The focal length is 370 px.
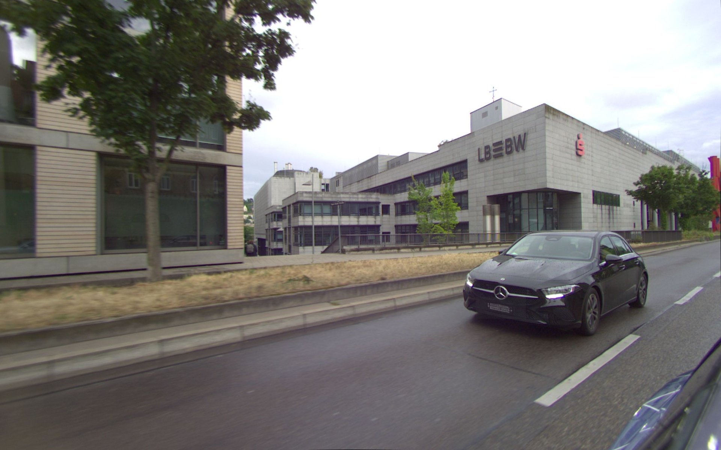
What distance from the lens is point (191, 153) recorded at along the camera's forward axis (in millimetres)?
13675

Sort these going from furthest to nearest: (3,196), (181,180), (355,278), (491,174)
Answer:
1. (491,174)
2. (181,180)
3. (3,196)
4. (355,278)

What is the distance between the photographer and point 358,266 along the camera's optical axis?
10768 millimetres

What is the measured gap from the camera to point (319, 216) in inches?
2266

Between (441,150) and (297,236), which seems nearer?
(441,150)

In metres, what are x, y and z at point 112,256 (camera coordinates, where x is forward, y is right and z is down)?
(11.99, -7.80, 1.12)

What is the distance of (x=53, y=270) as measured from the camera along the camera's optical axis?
11.0 metres

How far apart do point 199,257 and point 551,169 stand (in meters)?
31.6

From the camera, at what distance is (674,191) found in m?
40.4

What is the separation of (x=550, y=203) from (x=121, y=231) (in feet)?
120

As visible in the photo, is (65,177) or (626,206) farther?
(626,206)

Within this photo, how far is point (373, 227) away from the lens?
60.5 m

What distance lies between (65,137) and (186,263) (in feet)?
17.0

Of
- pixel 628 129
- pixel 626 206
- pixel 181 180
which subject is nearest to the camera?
pixel 181 180

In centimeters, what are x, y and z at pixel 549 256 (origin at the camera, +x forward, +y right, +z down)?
(596, 311, 55)

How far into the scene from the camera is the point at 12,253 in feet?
35.3

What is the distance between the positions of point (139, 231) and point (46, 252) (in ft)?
8.50

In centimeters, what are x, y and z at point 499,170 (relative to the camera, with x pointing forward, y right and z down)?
(3978, 1533, -520)

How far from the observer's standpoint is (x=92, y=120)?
7793 mm

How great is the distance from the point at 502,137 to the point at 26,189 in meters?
38.6

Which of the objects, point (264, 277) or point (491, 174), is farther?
point (491, 174)

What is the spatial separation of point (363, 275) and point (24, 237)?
34.1ft

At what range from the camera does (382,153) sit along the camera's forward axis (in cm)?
7079
